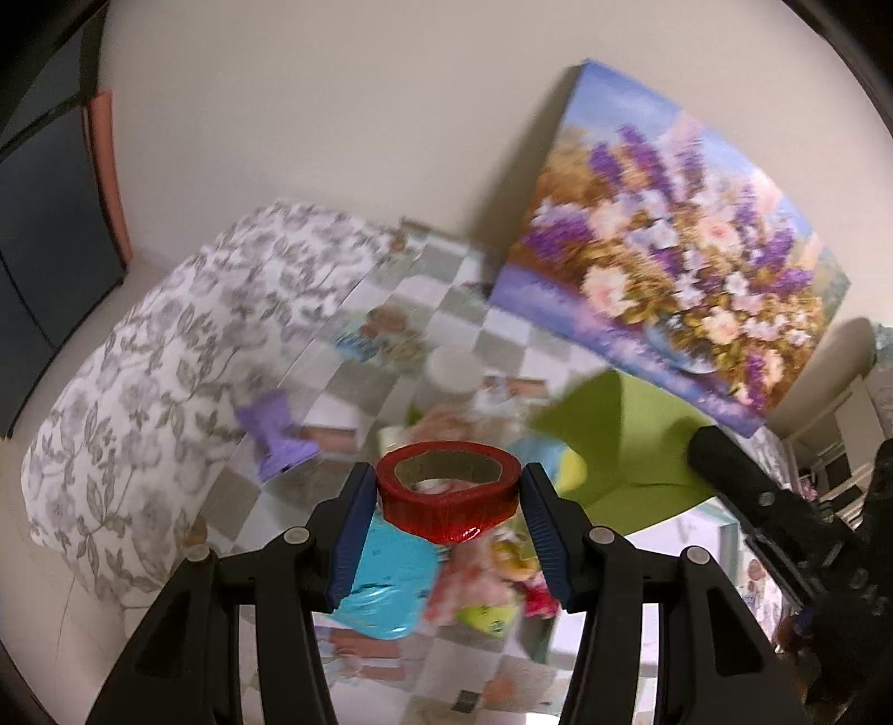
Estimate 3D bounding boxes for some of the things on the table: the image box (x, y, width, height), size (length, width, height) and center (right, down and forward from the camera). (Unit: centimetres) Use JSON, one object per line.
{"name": "white cup", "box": [413, 345, 71, 68], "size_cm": [4.9, 4.8, 10.1], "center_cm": [-0.4, 3.7, 31.9]}
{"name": "purple plastic object", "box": [235, 389, 85, 93], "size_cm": [8.8, 5.9, 4.2], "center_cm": [-16.4, 6.4, 29.1]}

